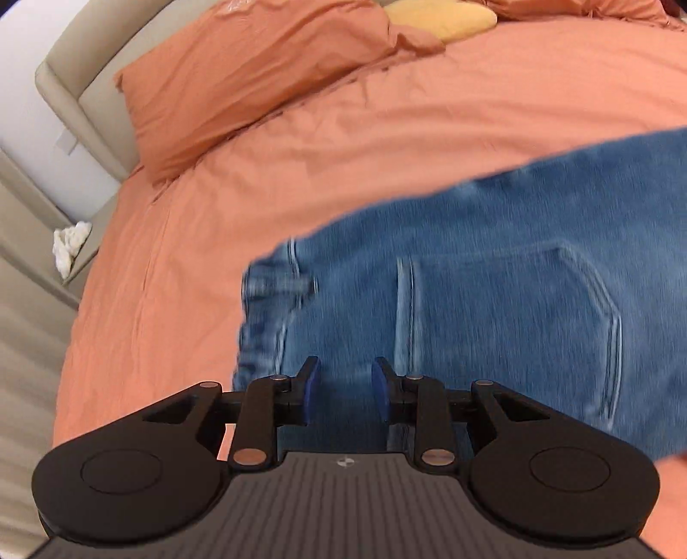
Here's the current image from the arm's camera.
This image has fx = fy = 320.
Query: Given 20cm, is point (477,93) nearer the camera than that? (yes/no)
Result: No.
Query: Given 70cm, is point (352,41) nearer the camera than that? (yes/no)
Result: Yes.
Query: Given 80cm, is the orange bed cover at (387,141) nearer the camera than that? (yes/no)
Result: Yes.
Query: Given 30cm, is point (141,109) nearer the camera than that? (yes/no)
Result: No.
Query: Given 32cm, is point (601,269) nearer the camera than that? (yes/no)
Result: Yes.
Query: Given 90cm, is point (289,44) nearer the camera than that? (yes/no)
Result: Yes.
